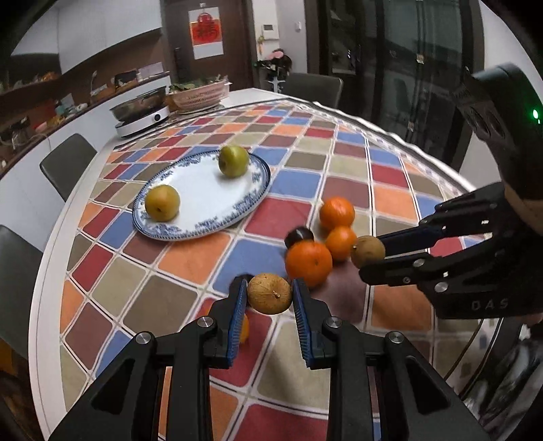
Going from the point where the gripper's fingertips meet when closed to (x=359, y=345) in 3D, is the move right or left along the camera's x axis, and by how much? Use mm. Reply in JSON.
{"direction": "right", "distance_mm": 33}

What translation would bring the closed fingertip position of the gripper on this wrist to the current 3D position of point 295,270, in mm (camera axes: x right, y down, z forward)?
(22, -2, 39)

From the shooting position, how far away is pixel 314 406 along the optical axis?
113mm

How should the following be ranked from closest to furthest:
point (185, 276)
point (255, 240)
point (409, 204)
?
point (185, 276), point (255, 240), point (409, 204)

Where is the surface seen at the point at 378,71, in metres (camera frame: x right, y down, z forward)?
(0.777, -1.130, 1.002)

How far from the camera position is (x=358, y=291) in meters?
0.178

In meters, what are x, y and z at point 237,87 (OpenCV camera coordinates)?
(-0.380, -1.714, 2.043)

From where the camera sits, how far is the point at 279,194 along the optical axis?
284 mm

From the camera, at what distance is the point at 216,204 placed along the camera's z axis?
0.900ft

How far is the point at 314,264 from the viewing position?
0.167 m

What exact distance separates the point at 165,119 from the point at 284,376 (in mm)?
962

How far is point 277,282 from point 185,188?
0.254 meters

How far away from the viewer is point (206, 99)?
673 mm

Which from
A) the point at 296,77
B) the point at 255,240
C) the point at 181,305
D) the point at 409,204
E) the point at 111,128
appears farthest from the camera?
the point at 111,128

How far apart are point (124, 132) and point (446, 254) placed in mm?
983

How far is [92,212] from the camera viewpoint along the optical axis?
0.998ft

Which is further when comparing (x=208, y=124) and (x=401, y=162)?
(x=208, y=124)

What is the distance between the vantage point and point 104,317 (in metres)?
0.165

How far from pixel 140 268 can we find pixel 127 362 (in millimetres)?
191

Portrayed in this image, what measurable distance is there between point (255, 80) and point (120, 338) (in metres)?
2.551

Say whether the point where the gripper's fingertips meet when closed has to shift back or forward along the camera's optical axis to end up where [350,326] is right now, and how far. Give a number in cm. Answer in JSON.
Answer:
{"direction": "back", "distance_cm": 5.7}

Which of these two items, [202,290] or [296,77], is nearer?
[202,290]

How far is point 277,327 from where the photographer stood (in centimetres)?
16.3

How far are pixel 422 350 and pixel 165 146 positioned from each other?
25.03 inches

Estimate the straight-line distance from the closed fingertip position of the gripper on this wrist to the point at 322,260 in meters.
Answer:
0.060

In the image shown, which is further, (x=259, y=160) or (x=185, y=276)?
(x=259, y=160)

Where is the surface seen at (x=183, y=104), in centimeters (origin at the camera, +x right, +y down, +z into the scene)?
(-34.1, -50.1, 66.9)
